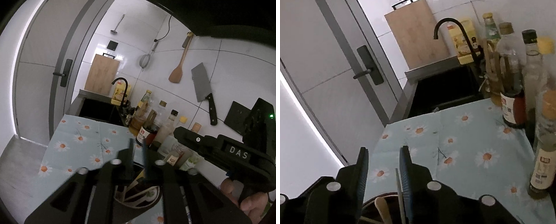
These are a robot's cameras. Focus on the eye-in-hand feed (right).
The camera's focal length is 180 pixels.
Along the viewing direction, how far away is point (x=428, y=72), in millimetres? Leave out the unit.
1052
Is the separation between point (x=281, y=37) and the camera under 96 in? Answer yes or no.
yes
